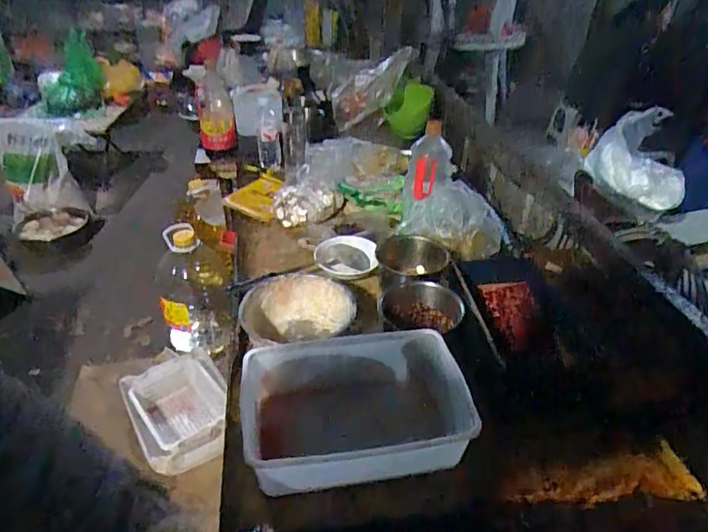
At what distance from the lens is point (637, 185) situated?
141.2cm

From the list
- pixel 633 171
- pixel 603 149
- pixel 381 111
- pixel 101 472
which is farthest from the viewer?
pixel 381 111

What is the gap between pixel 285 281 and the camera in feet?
3.419

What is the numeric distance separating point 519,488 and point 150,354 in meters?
1.616

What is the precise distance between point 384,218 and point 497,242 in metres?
0.300

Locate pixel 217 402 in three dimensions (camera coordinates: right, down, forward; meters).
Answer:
(-0.472, 0.475, 1.806)

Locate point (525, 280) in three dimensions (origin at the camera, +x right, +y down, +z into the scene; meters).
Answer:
(0.349, 0.030, 1.062)

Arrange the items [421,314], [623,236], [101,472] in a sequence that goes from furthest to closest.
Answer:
[623,236]
[421,314]
[101,472]

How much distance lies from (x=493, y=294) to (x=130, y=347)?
5.111ft

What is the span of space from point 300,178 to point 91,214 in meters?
1.740

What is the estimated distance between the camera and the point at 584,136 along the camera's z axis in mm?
2453

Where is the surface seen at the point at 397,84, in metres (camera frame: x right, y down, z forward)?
(0.166, -0.694, 1.988)

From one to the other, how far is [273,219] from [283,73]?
79.7cm

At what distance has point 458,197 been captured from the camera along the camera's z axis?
1200mm

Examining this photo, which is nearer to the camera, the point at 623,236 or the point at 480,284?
the point at 480,284

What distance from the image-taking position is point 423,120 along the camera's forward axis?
7.377ft

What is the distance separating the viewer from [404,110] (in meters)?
2.178

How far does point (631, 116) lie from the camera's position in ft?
4.764

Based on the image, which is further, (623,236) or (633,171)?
(633,171)

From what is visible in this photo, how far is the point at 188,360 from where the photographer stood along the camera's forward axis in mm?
1880

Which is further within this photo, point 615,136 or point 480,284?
point 615,136

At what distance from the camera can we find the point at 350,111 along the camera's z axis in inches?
85.72

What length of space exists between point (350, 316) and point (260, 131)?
0.804 m
